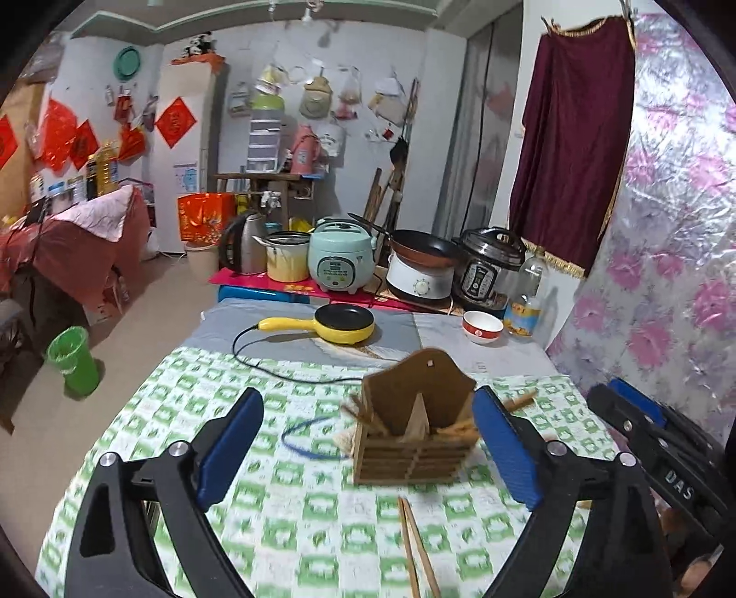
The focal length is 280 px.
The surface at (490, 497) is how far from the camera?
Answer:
Maybe 0.317 m.
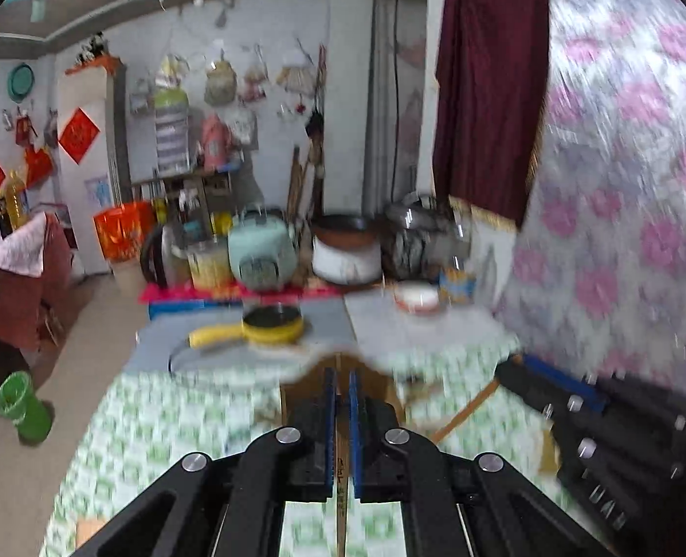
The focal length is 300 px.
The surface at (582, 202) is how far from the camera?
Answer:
Maybe 0.481 m.
